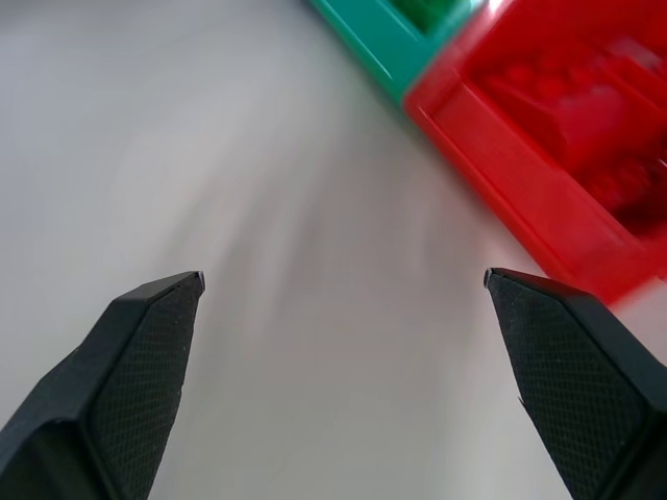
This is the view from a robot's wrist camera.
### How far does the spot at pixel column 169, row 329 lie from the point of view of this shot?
81mm

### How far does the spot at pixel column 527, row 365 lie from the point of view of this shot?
83mm

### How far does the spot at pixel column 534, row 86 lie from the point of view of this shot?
170mm

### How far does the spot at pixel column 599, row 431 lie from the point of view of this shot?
63mm

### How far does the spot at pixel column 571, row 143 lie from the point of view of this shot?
159mm

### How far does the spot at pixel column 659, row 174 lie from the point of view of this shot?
174mm

